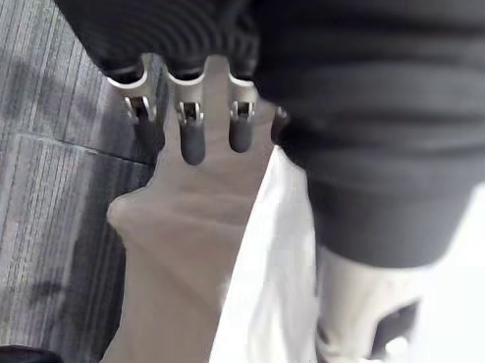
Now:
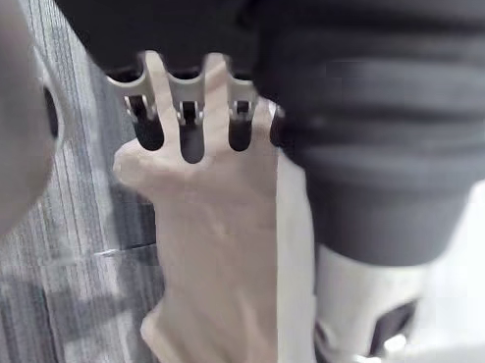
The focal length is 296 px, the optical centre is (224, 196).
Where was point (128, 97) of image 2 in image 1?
on the gripper
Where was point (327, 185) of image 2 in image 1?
on the gripper
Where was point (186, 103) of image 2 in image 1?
on the gripper
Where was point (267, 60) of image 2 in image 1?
on the gripper
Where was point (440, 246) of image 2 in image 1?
on the gripper
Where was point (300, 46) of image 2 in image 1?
on the gripper
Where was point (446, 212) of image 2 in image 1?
on the gripper
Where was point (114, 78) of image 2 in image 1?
on the gripper
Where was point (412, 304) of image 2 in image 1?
on the gripper
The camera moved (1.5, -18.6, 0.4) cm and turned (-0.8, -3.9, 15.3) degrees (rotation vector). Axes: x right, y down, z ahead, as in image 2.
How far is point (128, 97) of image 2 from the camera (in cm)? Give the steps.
Match in image 1: it moves with the camera, so can't triangulate
Depth: about 12.9 cm
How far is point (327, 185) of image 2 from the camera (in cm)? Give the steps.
Match in image 1: it moves with the camera, so can't triangulate
Depth: about 6.4 cm
